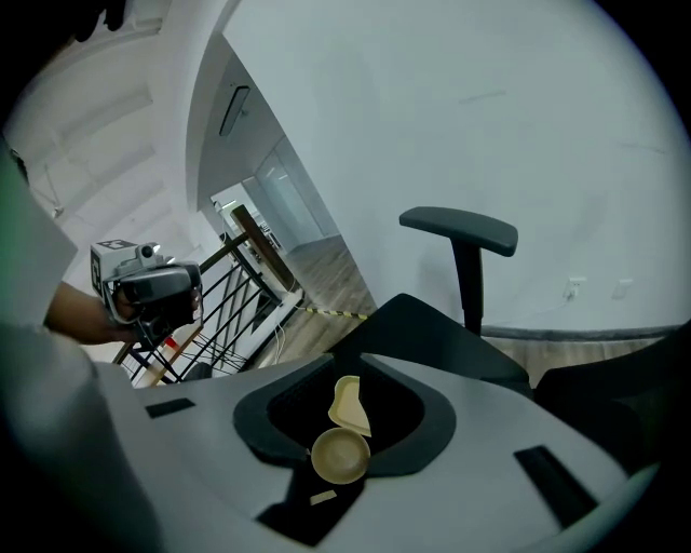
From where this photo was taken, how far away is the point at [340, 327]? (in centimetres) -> Approximately 133.0 centimetres.
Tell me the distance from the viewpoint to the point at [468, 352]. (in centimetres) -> 31.4 centimetres, roughly.
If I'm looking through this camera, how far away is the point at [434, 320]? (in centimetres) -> Approximately 41.7 centimetres.
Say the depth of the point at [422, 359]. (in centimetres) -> The depth is 36.6 centimetres.
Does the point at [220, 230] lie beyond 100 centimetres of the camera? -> yes
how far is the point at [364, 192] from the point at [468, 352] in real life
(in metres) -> My estimate is 0.633 metres.
